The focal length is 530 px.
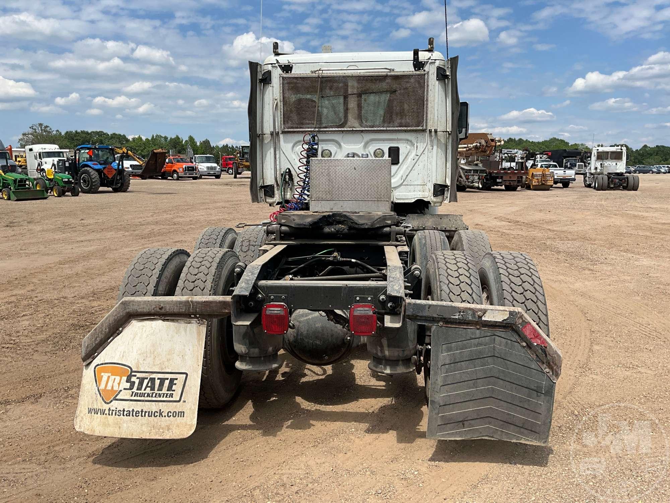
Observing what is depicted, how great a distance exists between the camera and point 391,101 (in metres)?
5.80

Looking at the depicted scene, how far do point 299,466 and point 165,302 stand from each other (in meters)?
1.28

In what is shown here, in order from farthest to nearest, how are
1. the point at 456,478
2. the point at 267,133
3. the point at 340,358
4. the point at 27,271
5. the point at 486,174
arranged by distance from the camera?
the point at 486,174
the point at 27,271
the point at 267,133
the point at 340,358
the point at 456,478

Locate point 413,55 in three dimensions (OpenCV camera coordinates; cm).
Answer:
(85, -213, 574)

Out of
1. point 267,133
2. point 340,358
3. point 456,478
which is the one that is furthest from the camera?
point 267,133

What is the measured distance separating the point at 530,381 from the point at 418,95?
3.66 metres

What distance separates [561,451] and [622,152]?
108 feet

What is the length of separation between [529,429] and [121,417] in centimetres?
238

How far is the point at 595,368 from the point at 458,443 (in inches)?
84.8

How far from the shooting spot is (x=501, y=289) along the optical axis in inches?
140

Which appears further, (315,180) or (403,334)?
(315,180)

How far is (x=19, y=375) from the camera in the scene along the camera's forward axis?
15.2 ft

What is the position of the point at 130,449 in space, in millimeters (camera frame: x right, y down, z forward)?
(-1319, 1278, 3400)

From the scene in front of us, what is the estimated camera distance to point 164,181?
3828 centimetres

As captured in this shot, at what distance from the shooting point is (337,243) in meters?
4.49

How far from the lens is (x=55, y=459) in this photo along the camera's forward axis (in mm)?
3275

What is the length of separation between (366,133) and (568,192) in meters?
26.9

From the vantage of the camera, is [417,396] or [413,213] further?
[413,213]

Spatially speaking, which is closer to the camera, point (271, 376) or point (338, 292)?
point (338, 292)

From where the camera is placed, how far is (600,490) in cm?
292

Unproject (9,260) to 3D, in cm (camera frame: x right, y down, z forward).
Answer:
(-628, 18, 1016)

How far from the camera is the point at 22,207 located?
19391 mm

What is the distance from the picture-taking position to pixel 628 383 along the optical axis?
4.50 meters
